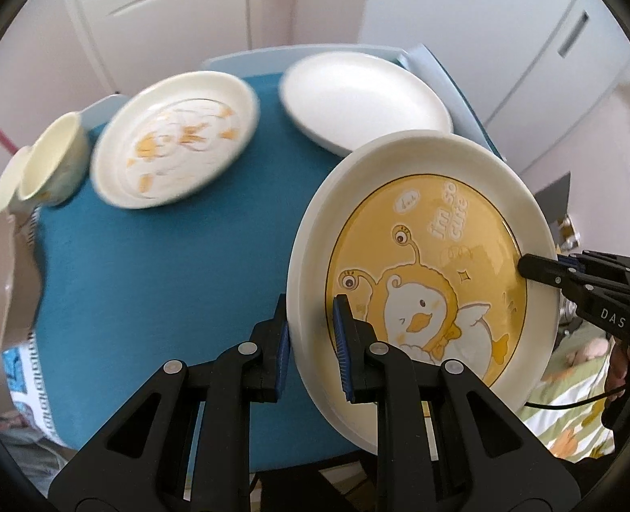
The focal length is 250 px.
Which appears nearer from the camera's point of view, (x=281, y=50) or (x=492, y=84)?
(x=281, y=50)

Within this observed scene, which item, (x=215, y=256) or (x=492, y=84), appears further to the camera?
(x=492, y=84)

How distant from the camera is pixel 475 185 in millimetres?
137

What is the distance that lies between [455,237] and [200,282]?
7.21 inches

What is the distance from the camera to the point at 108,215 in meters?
0.18

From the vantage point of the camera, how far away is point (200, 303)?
0.17 meters

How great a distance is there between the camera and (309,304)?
10.5cm

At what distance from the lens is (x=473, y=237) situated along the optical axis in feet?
0.45

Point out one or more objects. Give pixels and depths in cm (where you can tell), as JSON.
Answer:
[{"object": "blue table", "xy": [160, 274], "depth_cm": 17.5}, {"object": "plain white plate", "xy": [362, 97], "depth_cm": 24.3}, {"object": "brown paper bag", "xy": [11, 274]}]

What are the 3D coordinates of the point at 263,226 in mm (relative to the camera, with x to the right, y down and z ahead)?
(-42, -24, 198)

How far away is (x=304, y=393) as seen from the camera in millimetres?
162

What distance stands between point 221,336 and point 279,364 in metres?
0.12

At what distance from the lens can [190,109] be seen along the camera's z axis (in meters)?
0.22

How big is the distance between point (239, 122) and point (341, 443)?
0.29 m

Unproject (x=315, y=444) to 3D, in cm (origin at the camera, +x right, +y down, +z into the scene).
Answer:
(0.1, 14.4, 15.0)

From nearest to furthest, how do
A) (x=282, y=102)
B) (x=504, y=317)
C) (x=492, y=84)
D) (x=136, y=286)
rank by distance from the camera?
(x=504, y=317)
(x=136, y=286)
(x=282, y=102)
(x=492, y=84)

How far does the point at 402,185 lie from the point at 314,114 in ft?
0.48

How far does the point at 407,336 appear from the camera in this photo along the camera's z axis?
0.13 meters
